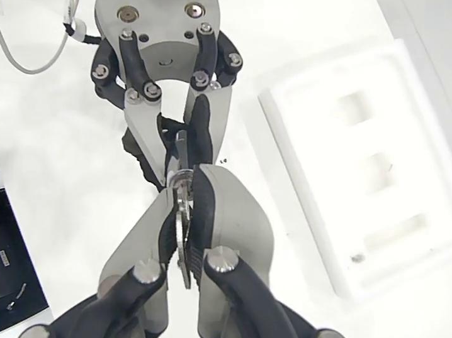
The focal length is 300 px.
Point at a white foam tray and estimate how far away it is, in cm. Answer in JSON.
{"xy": [363, 147], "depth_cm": 39.0}
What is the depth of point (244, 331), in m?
0.075
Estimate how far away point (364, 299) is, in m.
0.371
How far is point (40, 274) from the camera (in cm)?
40.0
